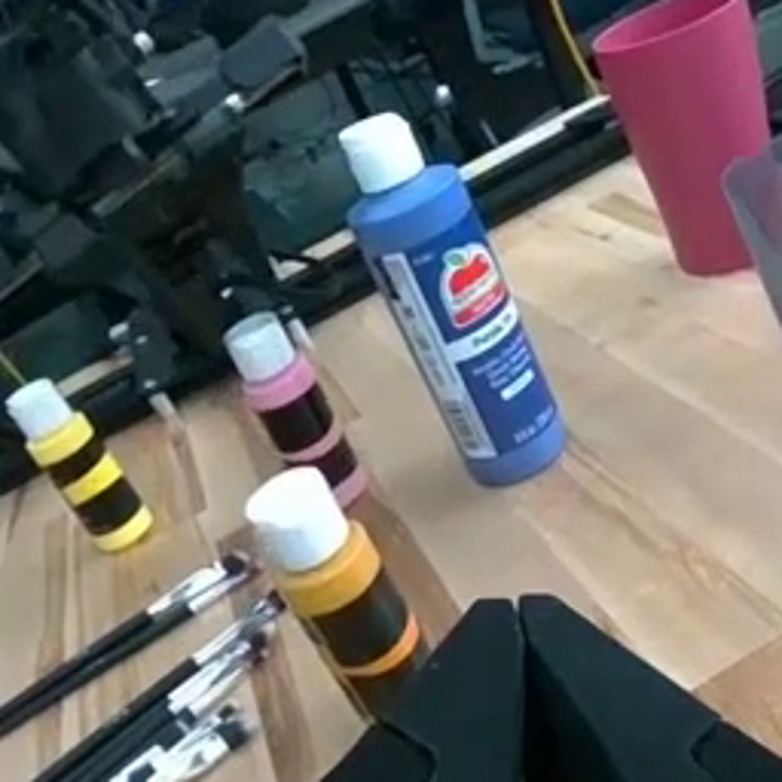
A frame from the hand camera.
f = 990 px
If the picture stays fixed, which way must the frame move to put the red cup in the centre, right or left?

Right.

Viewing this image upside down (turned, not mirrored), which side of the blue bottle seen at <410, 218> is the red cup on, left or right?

Left.

